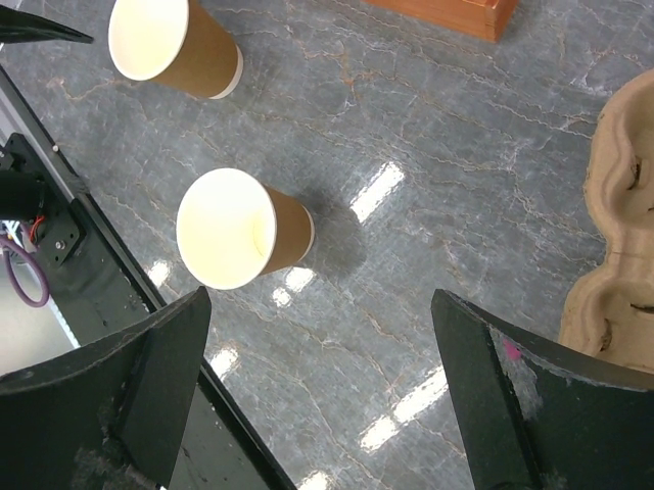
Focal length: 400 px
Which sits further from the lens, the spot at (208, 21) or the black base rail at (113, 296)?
The black base rail at (113, 296).
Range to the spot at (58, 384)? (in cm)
Around 6.9 cm.
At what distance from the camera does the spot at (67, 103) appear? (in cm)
Around 50.6 cm.
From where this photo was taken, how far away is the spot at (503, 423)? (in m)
Around 0.093 m.
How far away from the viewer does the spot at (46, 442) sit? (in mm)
Around 63 mm.
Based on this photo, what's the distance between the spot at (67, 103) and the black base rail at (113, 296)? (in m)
Around 0.258 m.
